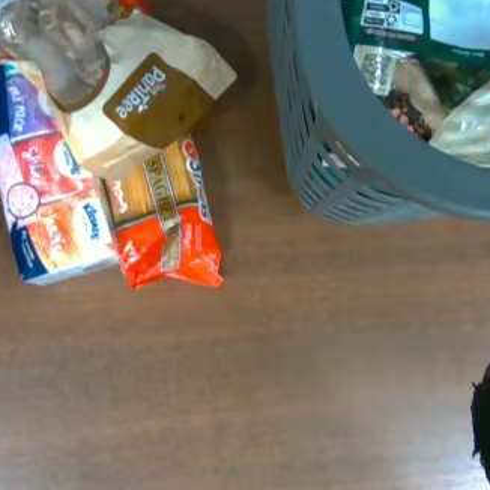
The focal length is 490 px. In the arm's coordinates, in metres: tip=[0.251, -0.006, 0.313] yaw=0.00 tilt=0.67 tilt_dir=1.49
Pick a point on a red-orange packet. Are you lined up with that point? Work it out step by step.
Red-orange packet: at (157, 197)
Where the gripper would land if lowered vertically: (213, 343)
Offset right in the picture ≈ -0.049 m
Offset up in the picture ≈ 0.114 m
Picture right, in the arm's axes = (cos(yaw), sin(yaw)) = (cos(0.00), sin(0.00)) = (1.000, 0.000)
Picture up, in the arm's axes = (-sin(yaw), cos(yaw)) = (0.000, 1.000)
Move = offset right · picture right + offset up · picture up = -0.049 · (1.000, 0.000) + 0.114 · (0.000, 1.000) = (-0.049, 0.114) m
New position = tip + move = (0.251, -0.006) + (-0.049, 0.114) = (0.202, 0.108) m
Length of the move = √((-0.049)² + 0.114²) = 0.124 m
Lined up (within 0.02 m)? 0.124 ≥ 0.02, so no
